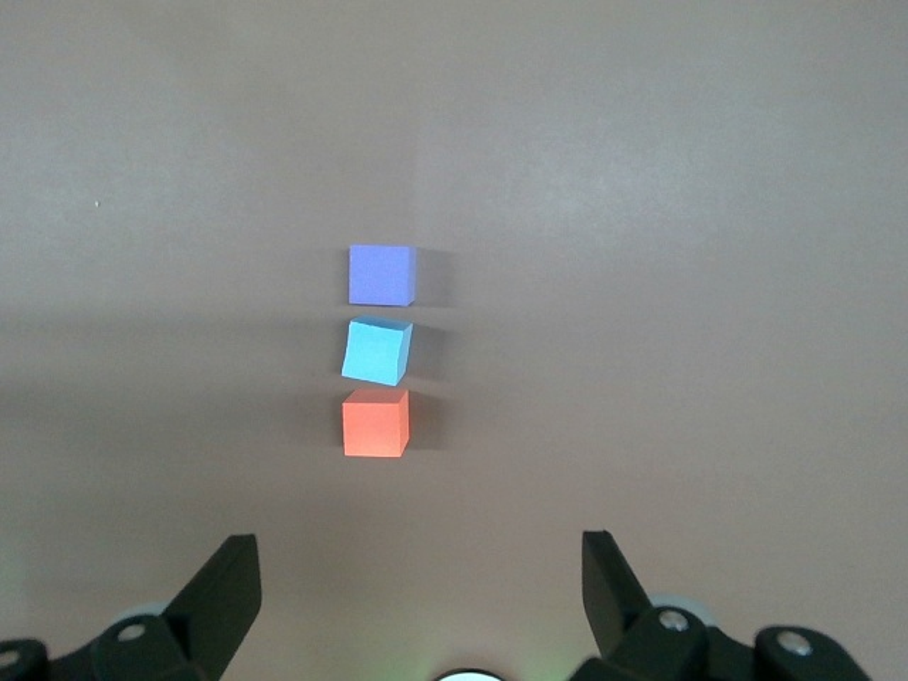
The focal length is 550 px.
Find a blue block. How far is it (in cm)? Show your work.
Location: (378, 352)
Edge pixels: (372, 384), (381, 322)
Size in the image = sqrt((381 - 372)^2 + (384 - 322)^2) = 63 px
Real size: about 6.7 cm
Distance = focal length * real size / size in the image = 550 * 6.7 / 63 = 58.5 cm
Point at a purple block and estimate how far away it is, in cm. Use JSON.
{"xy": [383, 274], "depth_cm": 56.1}
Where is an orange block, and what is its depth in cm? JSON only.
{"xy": [378, 423], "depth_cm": 58.9}
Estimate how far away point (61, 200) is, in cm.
63.3
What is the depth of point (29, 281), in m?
0.655
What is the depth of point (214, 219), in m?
0.624
